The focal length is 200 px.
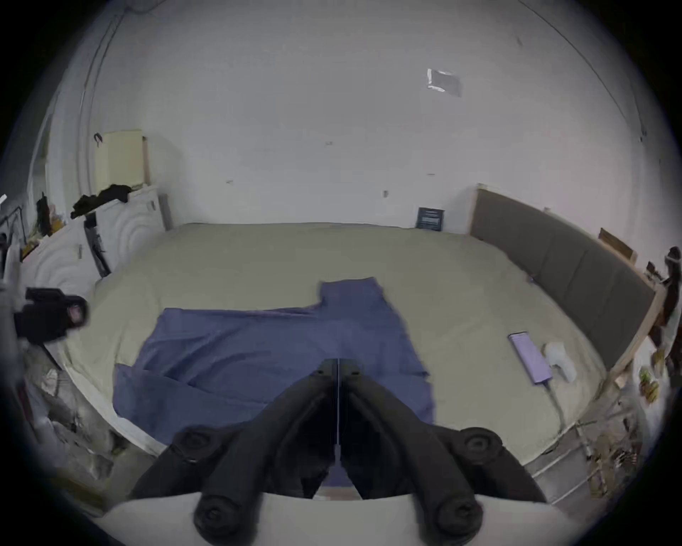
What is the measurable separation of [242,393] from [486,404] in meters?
0.442

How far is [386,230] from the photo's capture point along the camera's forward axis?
106.1cm

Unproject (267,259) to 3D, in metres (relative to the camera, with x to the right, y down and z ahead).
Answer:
(-0.271, -0.052, 0.714)

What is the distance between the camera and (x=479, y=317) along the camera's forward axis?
46.4cm

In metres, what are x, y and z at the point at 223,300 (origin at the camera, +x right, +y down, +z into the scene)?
(-0.324, 0.074, 0.495)

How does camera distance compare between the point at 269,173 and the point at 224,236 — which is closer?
the point at 224,236

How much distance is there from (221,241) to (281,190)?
1.572 ft

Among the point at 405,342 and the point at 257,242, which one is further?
the point at 257,242

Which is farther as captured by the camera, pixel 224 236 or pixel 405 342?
pixel 224 236

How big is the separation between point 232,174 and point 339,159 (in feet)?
2.217

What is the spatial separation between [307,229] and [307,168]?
1.226 ft

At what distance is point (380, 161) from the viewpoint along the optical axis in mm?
1026

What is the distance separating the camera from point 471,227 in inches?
42.63

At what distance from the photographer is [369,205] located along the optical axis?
1.158 metres

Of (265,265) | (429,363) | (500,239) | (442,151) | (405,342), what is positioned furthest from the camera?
(442,151)

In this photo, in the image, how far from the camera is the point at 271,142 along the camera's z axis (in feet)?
3.187

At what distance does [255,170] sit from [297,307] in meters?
0.991

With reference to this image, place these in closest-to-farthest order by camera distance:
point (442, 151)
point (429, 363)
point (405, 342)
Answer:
point (429, 363)
point (405, 342)
point (442, 151)

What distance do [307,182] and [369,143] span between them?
425 mm

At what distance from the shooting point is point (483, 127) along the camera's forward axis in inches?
33.27

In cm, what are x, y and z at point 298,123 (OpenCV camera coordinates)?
(-23.7, -84.5, 91.7)

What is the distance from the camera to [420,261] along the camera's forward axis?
73.7 centimetres

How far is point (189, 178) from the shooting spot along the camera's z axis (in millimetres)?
1048
